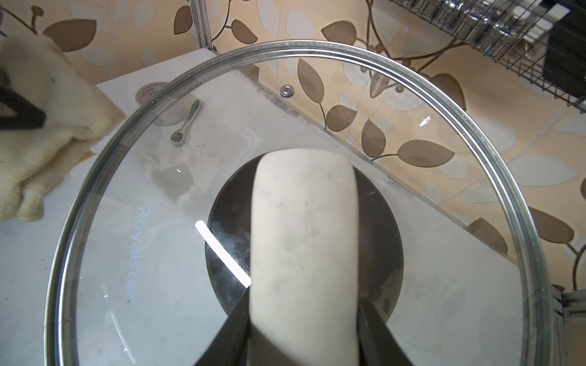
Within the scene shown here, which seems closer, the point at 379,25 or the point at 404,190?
the point at 379,25

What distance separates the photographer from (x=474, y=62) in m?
0.349

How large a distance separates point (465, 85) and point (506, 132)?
11.6cm

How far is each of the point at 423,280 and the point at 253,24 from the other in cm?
71.5

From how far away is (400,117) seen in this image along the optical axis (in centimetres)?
47.0

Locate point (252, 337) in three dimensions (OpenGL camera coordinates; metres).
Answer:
(-0.015, -0.049, -0.068)

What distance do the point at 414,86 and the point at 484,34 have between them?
13.8 centimetres

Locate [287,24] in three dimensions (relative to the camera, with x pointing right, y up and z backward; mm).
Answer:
(-22, 360, -510)

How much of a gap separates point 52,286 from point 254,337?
14.5cm

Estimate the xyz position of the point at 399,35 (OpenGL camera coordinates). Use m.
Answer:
(0.195, 0.253, -0.386)

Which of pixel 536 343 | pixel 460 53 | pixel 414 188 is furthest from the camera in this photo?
pixel 414 188

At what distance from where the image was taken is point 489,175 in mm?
148

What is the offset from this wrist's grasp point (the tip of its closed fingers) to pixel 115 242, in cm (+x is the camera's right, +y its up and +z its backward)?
(-14.2, 0.7, -6.1)

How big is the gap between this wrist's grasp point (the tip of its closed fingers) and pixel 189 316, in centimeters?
32.4

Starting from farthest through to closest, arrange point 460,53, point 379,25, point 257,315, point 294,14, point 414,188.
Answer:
point 414,188 → point 294,14 → point 379,25 → point 460,53 → point 257,315

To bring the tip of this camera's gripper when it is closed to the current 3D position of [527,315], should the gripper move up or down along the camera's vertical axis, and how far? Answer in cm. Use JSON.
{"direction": "down", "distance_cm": 2.5}

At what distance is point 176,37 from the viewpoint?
65.4 centimetres

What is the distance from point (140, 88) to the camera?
0.542 m

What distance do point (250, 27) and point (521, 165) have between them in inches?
27.85

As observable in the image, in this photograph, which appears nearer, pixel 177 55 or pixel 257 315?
pixel 257 315

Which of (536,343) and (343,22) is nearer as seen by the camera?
(536,343)

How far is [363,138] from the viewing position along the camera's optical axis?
54.8cm

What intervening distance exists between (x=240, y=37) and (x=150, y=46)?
0.271 m

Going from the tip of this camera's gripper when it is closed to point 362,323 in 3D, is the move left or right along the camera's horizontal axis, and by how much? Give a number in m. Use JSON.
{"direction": "right", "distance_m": 0.020}

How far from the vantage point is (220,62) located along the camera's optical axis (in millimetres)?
172

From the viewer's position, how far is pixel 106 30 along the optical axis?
521 millimetres

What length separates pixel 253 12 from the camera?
21.58 inches
